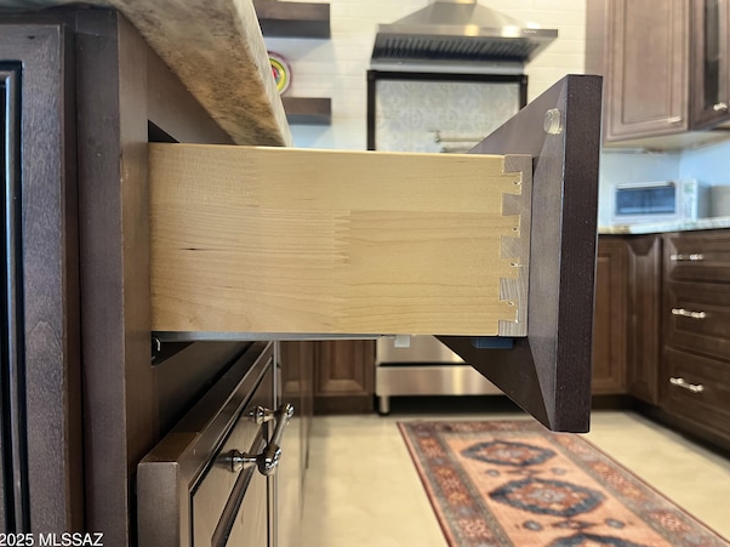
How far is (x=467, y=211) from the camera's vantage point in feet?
1.44

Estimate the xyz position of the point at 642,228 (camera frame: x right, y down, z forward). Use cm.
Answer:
(123, -20, 248)

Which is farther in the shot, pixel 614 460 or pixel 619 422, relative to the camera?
pixel 619 422

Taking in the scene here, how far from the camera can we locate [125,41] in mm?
392

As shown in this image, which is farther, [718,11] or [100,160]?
[718,11]

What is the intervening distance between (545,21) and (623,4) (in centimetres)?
42

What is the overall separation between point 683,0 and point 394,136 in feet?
4.75

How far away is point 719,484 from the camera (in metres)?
1.80

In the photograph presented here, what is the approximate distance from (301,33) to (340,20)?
247 mm

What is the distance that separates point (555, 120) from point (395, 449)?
6.10 feet

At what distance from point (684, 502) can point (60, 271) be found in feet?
6.10

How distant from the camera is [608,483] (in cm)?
179

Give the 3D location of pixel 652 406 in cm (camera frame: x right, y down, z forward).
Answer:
(129, 60, 251)

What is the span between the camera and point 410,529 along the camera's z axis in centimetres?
147

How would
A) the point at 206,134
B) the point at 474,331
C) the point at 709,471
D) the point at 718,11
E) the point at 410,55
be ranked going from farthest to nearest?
the point at 410,55 → the point at 718,11 → the point at 709,471 → the point at 206,134 → the point at 474,331

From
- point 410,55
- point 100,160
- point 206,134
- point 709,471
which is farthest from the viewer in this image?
point 410,55

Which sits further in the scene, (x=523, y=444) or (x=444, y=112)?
(x=444, y=112)

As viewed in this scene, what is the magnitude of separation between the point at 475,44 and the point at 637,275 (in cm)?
133

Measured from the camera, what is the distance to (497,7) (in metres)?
3.04

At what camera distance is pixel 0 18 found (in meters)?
0.38

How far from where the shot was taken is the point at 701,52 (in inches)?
97.0

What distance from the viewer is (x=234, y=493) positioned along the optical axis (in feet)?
1.86

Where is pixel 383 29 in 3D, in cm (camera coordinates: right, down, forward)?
(8, -109, 253)
